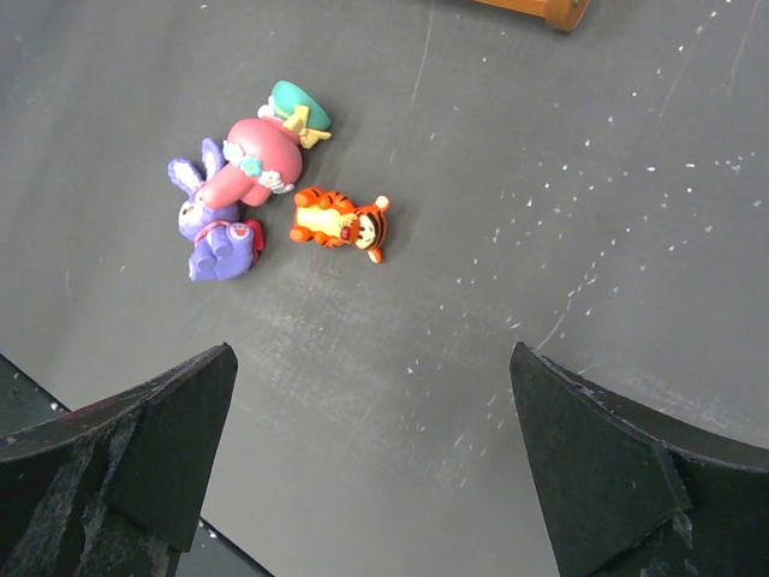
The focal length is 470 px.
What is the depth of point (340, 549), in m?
0.242
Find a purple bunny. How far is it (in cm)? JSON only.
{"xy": [228, 243], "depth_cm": 24.8}
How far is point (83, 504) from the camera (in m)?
0.073
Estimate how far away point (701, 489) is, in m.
0.063
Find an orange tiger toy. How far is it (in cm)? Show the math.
Position in the image: (329, 221)
Opposite edges: (295, 218), (387, 230)
Size in pixels = √((387 − 295)² + (230 − 218)²) = 93 px
True size ≈ 4.9 cm
Distance from the camera = focal length × true size ÷ size in pixels = 470 × 4.9 ÷ 93 = 24.8 cm
